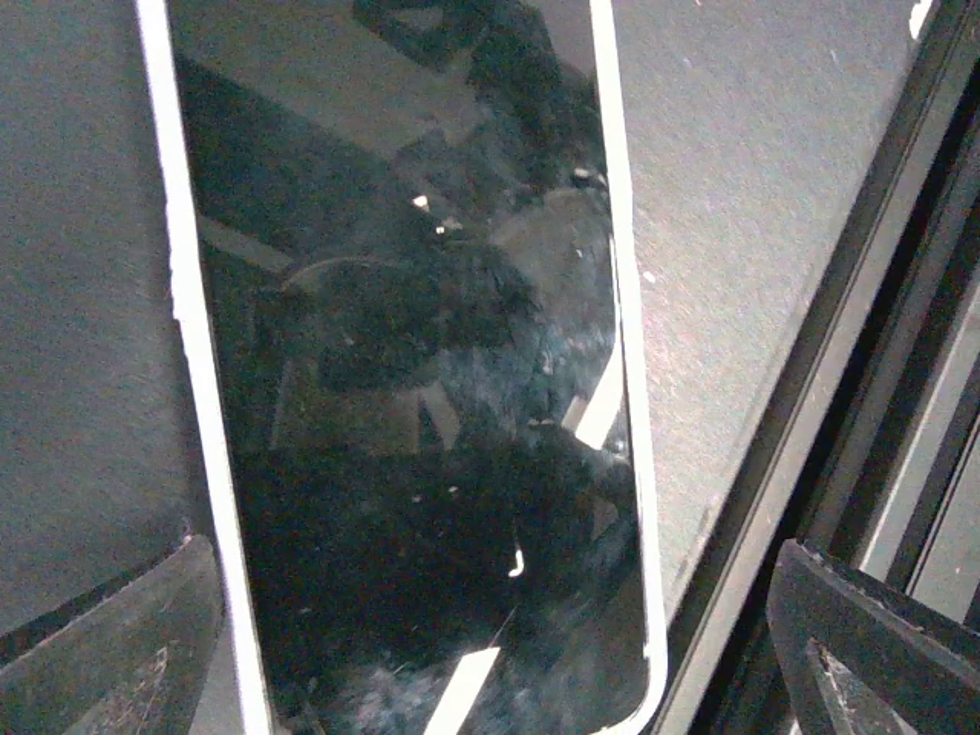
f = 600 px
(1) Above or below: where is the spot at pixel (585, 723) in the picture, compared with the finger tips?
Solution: In the picture, the spot at pixel (585, 723) is below the finger tips.
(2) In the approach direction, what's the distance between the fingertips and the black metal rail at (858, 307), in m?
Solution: The remaining forward travel before the fingers are even with the black metal rail at (858, 307) is 0.06 meters.
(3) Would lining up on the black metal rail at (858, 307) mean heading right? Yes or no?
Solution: yes
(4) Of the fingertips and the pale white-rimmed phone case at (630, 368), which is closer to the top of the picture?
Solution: The pale white-rimmed phone case at (630, 368) is nearer the top of the picture than the fingertips.
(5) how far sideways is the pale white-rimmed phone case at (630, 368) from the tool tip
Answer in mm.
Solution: Compared with the fingertips, the pale white-rimmed phone case at (630, 368) sits off to the side by 27 millimeters to the right.
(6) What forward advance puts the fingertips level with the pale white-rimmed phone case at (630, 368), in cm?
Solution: Measured along the approach axis, the fingertips are short of the pale white-rimmed phone case at (630, 368) by 4 centimeters.
